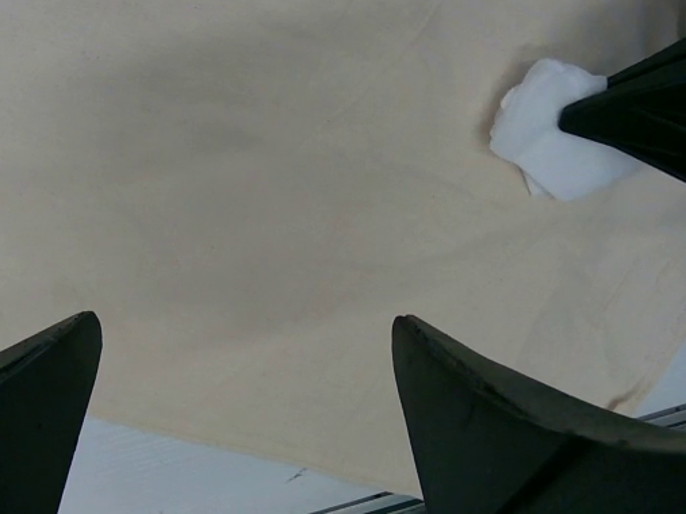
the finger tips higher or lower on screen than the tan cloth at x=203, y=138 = lower
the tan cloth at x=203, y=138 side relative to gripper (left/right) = left
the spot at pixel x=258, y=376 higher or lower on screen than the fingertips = lower
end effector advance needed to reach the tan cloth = 0.135 metres
